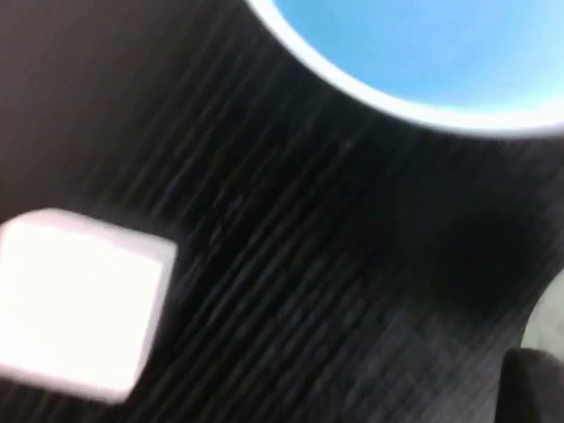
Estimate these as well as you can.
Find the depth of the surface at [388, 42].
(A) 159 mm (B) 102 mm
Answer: (A) 159 mm
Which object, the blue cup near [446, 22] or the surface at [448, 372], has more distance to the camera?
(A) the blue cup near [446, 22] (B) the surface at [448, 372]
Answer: (B) the surface at [448, 372]
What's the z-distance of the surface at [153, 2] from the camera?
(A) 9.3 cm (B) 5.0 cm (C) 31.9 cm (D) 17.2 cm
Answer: (D) 17.2 cm
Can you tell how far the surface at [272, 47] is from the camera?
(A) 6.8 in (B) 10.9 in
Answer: (A) 6.8 in
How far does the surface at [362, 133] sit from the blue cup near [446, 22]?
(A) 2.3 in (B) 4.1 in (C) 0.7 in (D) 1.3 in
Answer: (D) 1.3 in
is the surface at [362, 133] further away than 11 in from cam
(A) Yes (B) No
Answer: (B) No
